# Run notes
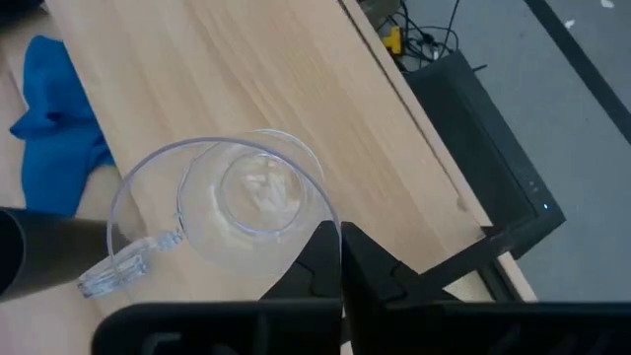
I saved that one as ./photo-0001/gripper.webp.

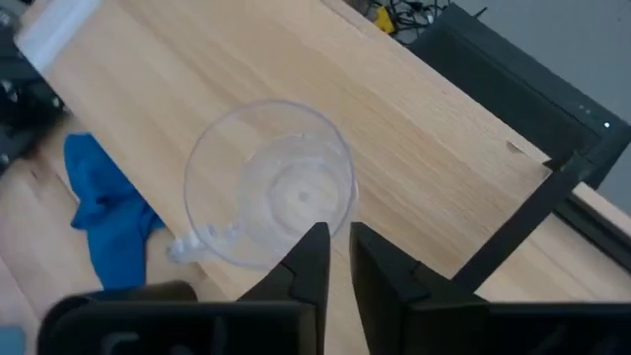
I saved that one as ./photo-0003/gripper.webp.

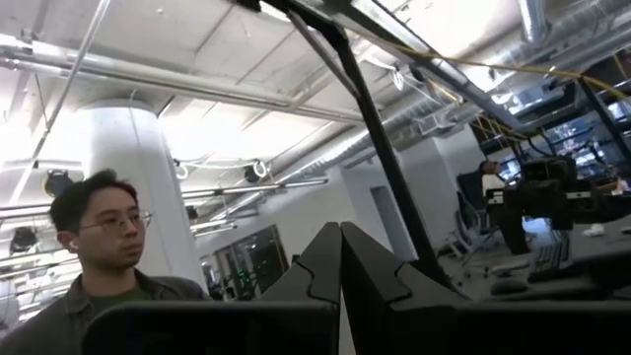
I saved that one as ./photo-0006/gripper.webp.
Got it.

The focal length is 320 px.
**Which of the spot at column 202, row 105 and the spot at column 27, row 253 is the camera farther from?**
It would be the spot at column 27, row 253.

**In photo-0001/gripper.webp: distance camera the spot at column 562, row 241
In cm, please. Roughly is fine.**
I'd estimate 121 cm.

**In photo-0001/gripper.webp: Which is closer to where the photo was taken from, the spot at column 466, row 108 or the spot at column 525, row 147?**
That would be the spot at column 466, row 108.

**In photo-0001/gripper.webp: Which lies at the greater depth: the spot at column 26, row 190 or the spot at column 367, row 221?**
The spot at column 26, row 190 lies farther out.

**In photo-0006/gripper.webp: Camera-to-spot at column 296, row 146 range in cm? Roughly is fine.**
Estimated at 521 cm.

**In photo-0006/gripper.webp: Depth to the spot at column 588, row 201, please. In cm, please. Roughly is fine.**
Estimated at 55 cm.

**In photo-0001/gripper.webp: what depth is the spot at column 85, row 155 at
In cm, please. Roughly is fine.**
Maybe 37 cm.

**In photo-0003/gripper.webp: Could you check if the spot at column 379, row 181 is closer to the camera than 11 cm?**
no

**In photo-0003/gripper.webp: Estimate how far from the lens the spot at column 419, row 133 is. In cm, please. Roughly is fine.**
I'd say 21 cm.

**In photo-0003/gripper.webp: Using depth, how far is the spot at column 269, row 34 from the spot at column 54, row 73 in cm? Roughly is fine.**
I get 20 cm.

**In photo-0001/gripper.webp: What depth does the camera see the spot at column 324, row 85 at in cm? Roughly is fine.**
It's roughly 23 cm from the lens.

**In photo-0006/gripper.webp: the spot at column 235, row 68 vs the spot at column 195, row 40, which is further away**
My answer is the spot at column 235, row 68.

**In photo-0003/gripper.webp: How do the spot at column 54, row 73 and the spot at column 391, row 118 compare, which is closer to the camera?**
The closer one is the spot at column 391, row 118.

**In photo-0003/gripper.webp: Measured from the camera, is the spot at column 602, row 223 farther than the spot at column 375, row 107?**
yes

